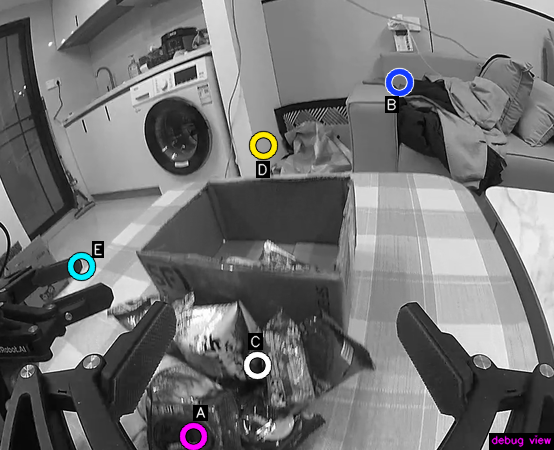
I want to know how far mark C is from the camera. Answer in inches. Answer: 7.5
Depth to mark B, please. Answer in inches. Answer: 52.7
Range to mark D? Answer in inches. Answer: 61.9
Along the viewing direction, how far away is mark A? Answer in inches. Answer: 5.6
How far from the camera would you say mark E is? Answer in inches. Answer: 8.9
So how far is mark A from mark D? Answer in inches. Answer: 61.6
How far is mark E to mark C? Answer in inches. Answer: 8.1
